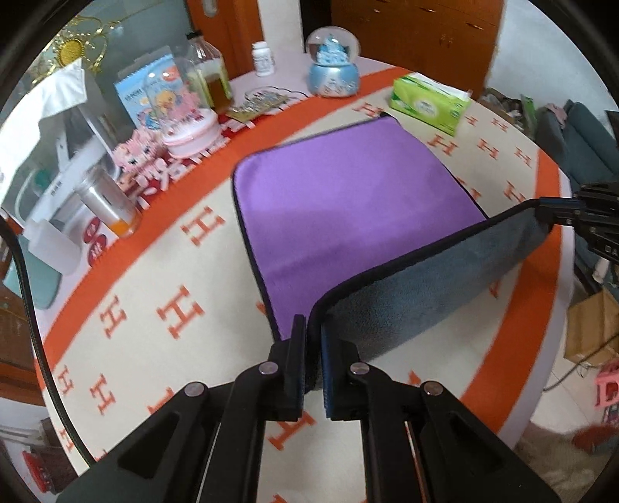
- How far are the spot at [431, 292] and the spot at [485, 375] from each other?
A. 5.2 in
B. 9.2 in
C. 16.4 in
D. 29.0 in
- A
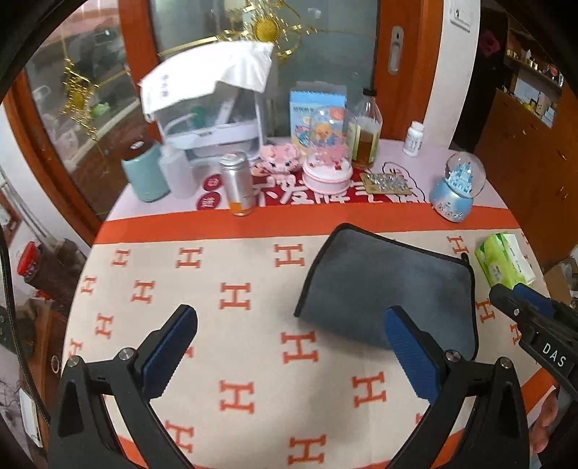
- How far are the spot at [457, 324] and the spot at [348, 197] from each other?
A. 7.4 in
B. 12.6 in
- B
